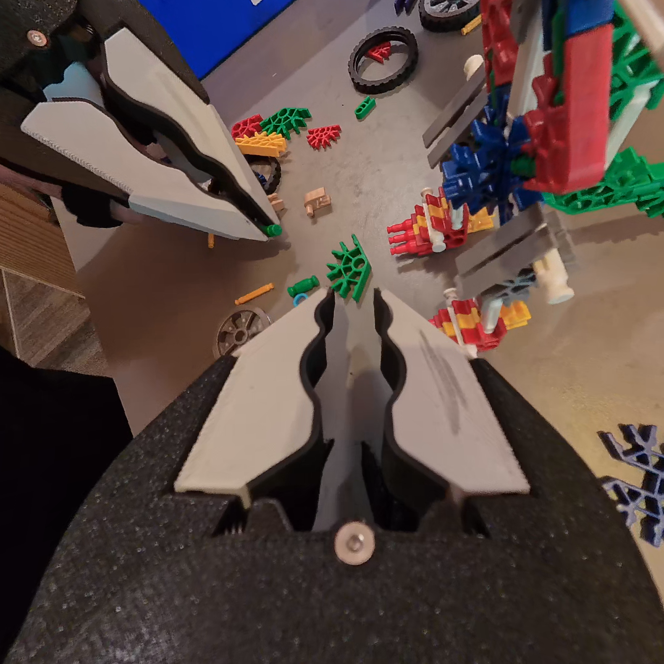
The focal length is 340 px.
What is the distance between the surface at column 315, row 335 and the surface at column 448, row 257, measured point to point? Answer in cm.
9.4 cm.
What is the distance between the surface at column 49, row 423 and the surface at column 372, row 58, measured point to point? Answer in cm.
32.0 cm.
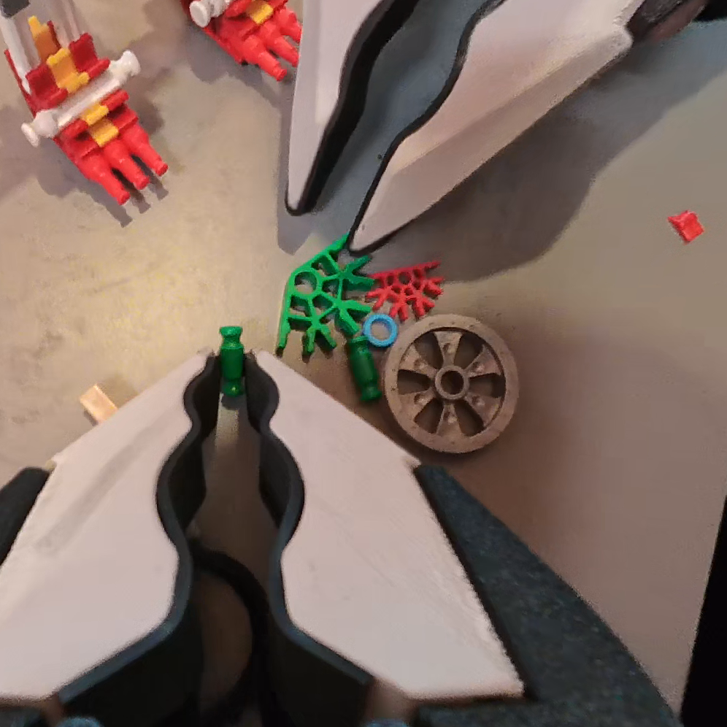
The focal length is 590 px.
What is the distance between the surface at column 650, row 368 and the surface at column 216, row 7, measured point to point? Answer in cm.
15.7 cm.
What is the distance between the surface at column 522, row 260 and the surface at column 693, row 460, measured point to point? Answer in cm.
7.6 cm.
